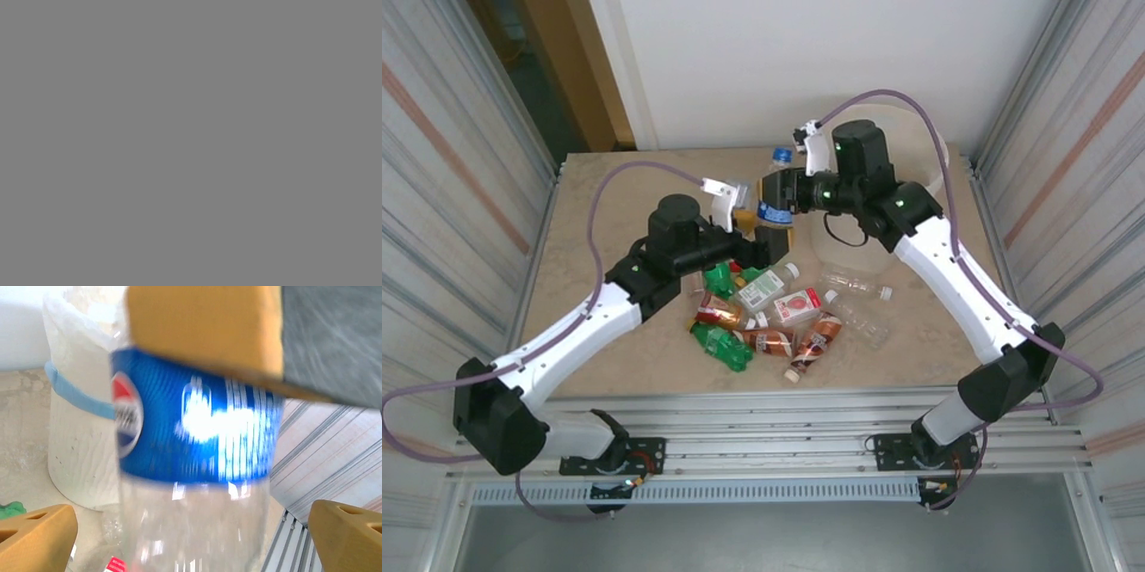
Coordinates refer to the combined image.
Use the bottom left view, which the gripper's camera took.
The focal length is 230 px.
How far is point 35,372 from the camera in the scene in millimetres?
584

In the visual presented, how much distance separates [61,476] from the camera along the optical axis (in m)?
0.372

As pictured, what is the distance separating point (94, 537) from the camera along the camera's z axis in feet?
1.233

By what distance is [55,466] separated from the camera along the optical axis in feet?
1.218

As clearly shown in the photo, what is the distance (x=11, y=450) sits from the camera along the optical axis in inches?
16.30

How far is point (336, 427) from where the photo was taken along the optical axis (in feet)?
1.933

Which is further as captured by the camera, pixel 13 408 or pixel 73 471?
pixel 13 408

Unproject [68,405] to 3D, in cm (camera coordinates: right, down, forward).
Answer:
(-14.3, -2.6, 27.5)

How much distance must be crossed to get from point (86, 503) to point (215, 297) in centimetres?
41.8

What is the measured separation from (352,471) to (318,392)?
0.682 m

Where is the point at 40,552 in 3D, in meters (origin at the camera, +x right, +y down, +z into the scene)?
(-0.048, 0.041, 0.074)

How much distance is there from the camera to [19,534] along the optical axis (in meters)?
0.068

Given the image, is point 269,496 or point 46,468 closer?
point 46,468

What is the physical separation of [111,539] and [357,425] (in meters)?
0.602

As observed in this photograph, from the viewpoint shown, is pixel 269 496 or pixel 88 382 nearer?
pixel 88 382

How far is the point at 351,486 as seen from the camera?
0.608 metres

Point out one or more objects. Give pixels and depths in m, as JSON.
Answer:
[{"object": "bin", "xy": [78, 435], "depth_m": 0.294}]
